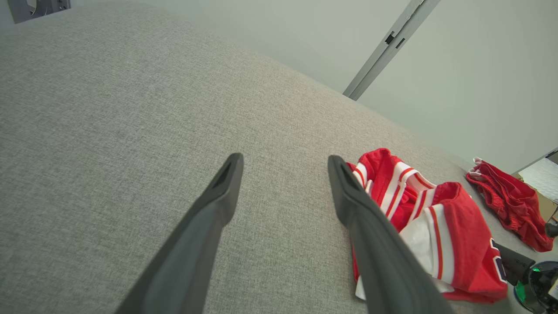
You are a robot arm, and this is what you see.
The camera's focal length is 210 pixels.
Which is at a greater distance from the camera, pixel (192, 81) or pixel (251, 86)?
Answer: Pixel (251, 86).
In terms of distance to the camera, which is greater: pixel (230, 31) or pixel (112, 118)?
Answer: Pixel (230, 31).
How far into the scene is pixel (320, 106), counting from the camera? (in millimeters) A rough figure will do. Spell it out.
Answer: Three hundred forty-nine millimetres.
